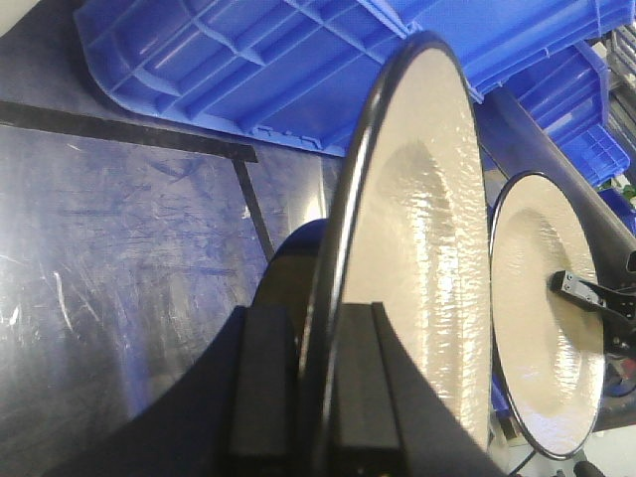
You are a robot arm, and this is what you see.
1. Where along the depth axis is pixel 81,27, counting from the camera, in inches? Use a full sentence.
Pixel 81,27 lies at roughly 12.2 inches from the camera.
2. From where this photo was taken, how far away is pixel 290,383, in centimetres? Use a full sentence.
The z-distance from the camera to pixel 290,383 is 8.7 centimetres.
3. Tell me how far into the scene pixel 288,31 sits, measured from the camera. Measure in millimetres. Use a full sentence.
The distance from the camera to pixel 288,31 is 319 millimetres.
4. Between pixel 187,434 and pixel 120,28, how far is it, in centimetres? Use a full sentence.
A string stretched from pixel 120,28 to pixel 187,434 would measure 28.9 centimetres.
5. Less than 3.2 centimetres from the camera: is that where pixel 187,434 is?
no
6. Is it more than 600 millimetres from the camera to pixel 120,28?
no
